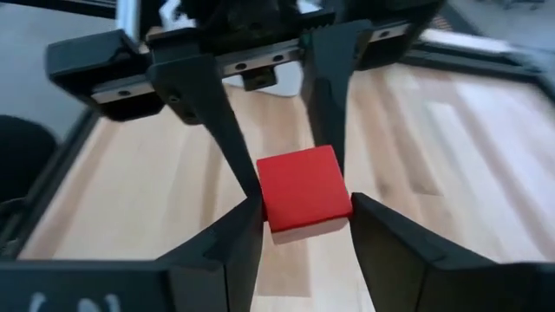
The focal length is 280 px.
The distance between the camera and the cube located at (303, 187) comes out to 0.10m.
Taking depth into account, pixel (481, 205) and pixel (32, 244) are 0.45m apart.
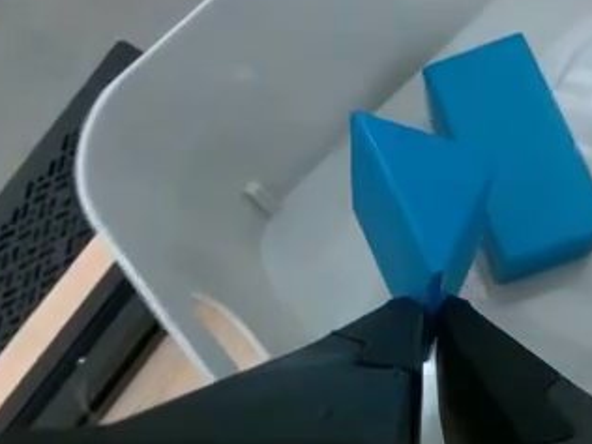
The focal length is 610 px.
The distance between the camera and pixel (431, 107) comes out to 0.17m.
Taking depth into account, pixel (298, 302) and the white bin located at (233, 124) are 0.06m apart.
